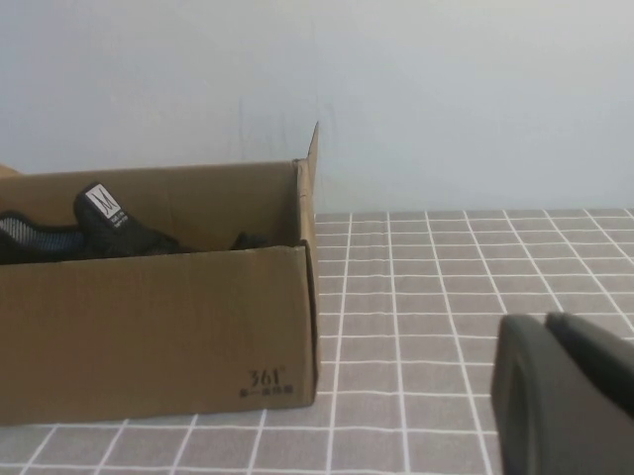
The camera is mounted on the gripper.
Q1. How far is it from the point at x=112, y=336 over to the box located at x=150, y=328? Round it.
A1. It's about 1 inch.

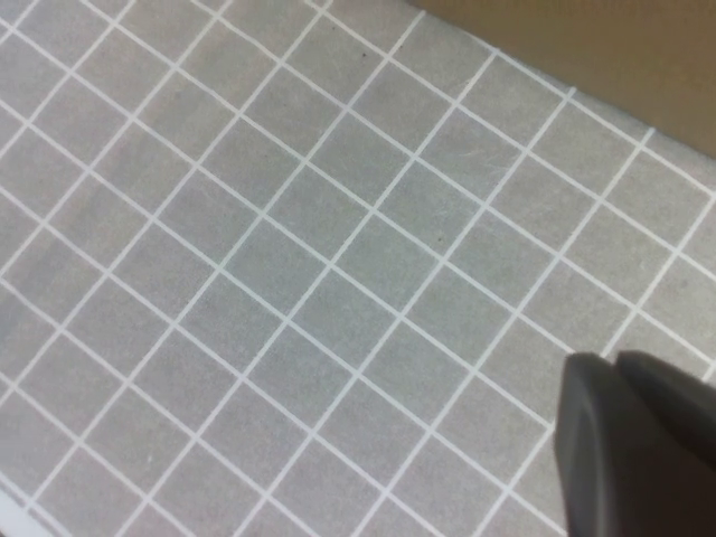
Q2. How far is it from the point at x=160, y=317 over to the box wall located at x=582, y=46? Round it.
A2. It's about 10 inches.

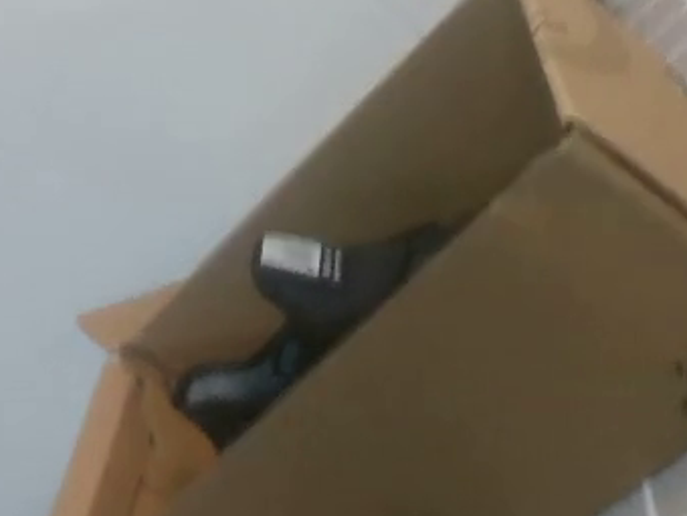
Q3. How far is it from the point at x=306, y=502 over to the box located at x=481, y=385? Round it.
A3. It's about 3 inches.

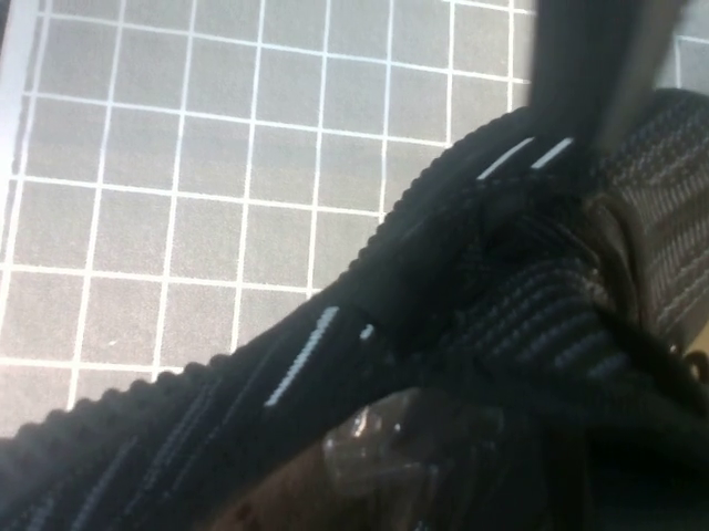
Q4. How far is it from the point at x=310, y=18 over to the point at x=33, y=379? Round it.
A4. It's about 10 inches.

